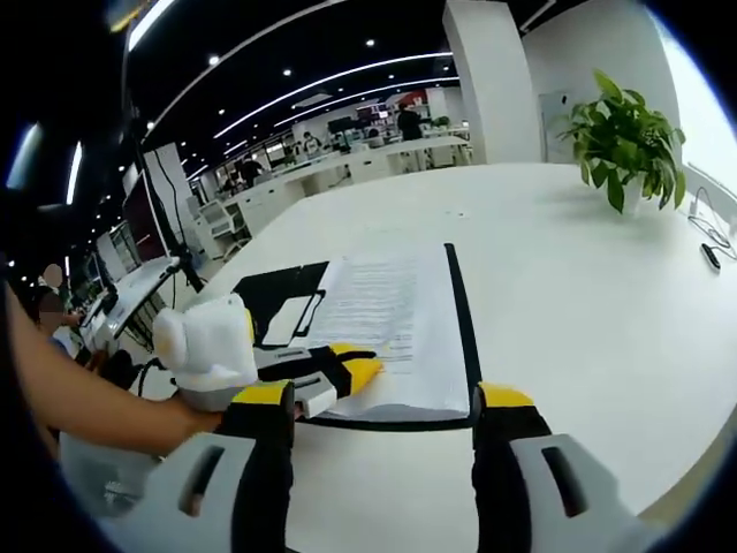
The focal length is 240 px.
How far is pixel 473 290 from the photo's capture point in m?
0.307

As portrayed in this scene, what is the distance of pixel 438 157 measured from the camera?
4.277 m

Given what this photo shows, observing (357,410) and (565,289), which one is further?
(565,289)

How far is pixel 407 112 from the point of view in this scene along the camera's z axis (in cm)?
362.0

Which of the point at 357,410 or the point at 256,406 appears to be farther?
the point at 357,410

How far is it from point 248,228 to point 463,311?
329.7 cm

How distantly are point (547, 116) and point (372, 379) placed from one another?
3.741m

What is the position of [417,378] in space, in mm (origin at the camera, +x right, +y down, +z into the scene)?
(37, 89, 212)

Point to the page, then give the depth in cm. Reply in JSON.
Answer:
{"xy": [392, 304], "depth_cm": 31.1}

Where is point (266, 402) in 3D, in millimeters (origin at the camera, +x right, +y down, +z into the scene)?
(-43, 47, 79)

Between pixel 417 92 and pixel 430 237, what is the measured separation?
22.315ft

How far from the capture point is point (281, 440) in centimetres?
6.3

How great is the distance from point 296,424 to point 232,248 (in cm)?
344.2

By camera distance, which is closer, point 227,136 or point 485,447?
point 485,447

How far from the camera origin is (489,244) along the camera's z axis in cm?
39.0

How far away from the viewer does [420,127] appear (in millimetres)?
3894

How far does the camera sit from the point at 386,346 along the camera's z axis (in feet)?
0.839

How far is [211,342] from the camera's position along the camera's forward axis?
12.4cm
